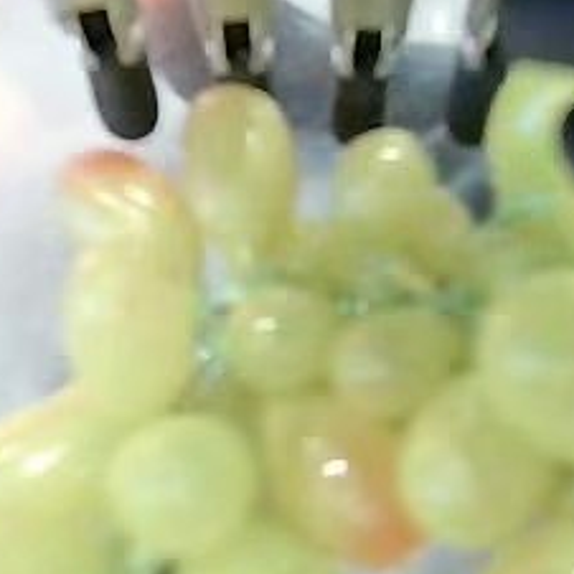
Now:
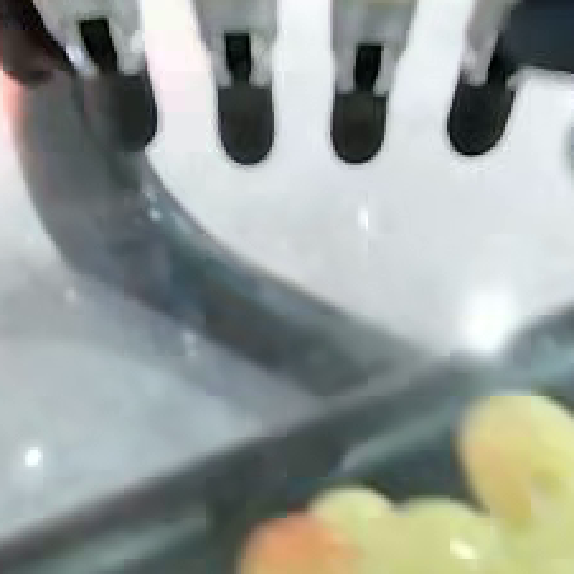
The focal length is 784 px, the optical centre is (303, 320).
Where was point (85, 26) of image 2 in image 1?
on the gripper
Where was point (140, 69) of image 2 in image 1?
on the gripper
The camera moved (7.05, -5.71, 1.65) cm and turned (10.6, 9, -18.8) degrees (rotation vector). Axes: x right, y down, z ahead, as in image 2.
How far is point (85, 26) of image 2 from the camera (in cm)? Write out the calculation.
Same point in image 1: it moves with the camera, so can't triangulate
Estimated depth ≈ 13.1 cm
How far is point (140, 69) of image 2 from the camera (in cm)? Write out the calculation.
Same point in image 1: it moves with the camera, so can't triangulate
Estimated depth ≈ 14.3 cm
